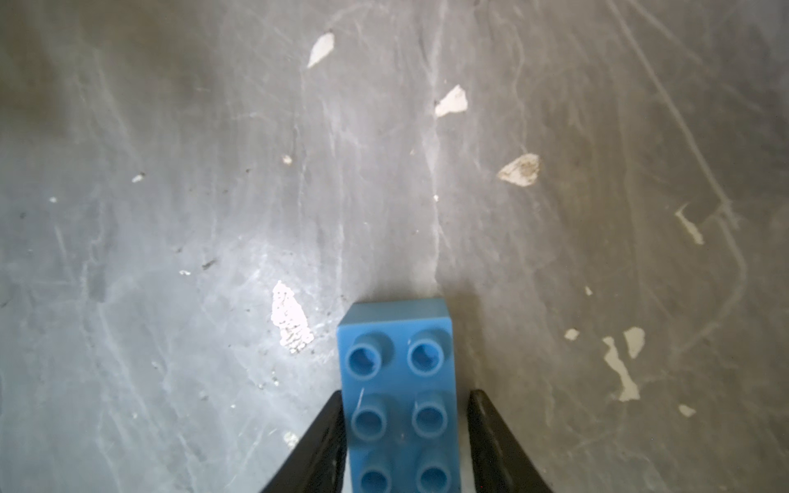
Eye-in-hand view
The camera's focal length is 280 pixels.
Am I supposed to move up or down in my camera frame to point at the blue brick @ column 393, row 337?
A. down
B. up
B
